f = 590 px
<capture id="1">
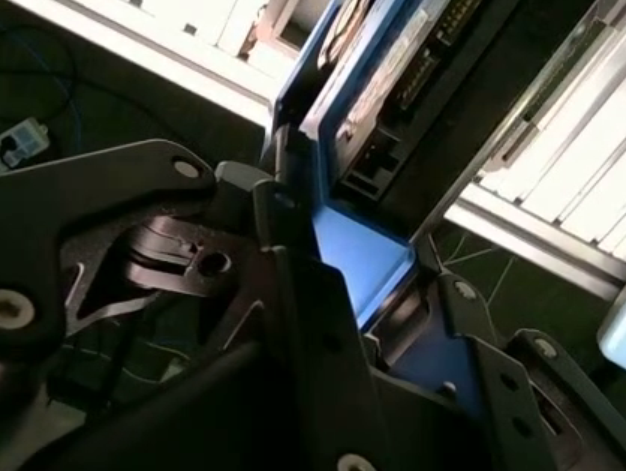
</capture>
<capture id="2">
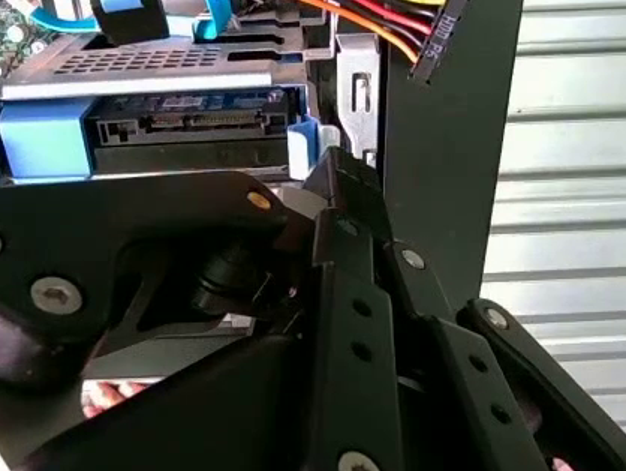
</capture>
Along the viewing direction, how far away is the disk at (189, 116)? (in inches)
8in.

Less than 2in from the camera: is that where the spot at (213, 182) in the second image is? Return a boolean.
False

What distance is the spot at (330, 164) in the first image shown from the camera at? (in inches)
6in.

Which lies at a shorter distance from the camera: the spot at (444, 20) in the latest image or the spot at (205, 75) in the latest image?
The spot at (444, 20) in the latest image.

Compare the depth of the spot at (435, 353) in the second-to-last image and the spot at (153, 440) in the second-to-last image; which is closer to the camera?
The spot at (153, 440) in the second-to-last image.

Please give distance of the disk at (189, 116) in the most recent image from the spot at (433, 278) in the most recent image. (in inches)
4in.

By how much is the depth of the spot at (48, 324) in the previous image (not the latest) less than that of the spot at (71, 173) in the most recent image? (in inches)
5in.

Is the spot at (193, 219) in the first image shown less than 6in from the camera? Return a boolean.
True

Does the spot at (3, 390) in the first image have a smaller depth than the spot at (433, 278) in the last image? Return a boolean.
True

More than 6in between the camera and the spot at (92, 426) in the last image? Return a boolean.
False

